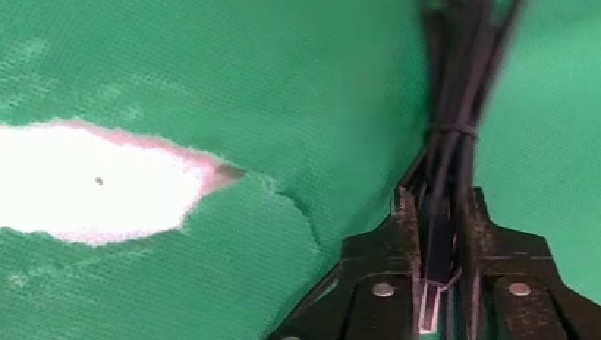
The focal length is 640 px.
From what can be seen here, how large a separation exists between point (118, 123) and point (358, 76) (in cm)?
8.4

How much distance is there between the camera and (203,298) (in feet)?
0.670

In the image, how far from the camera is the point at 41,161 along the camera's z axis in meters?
0.205

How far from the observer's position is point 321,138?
227mm

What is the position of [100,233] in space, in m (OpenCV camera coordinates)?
(-0.059, 0.020, 0.203)

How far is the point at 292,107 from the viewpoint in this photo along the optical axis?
0.227 meters

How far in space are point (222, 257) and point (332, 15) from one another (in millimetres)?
97

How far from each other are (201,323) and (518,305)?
12.2 centimetres

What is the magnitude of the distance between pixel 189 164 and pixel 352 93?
63 millimetres

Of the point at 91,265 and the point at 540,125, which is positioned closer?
the point at 91,265

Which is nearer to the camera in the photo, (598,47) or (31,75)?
(31,75)

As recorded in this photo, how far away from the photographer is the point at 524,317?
0.099 m

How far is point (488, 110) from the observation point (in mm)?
246

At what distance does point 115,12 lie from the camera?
0.728 ft

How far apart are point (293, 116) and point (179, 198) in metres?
0.048

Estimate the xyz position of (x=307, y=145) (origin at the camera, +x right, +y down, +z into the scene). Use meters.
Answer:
(0.003, -0.008, 0.225)

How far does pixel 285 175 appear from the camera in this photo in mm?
220

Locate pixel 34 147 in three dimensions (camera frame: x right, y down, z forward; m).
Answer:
(-0.078, -0.006, 0.205)

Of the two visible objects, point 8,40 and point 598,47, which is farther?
point 598,47

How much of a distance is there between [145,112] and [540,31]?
16.1 cm

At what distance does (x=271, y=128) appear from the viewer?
0.735 feet
